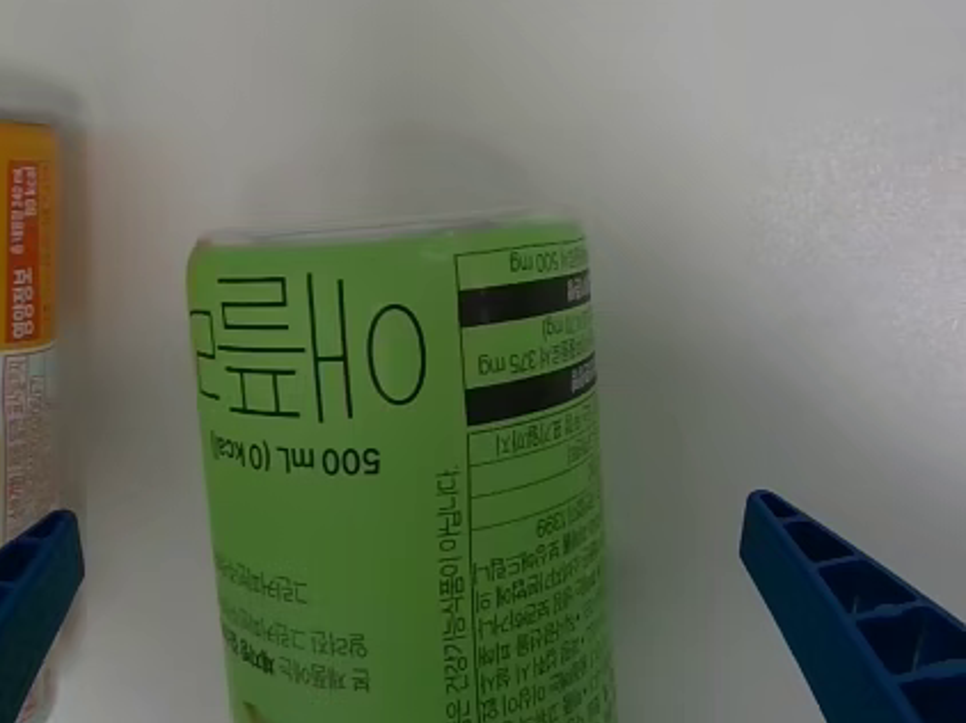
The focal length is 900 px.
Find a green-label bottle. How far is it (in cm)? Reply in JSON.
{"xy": [417, 609], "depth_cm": 11.9}
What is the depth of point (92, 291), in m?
0.200
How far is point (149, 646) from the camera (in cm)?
20.4
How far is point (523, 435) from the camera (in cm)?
12.1
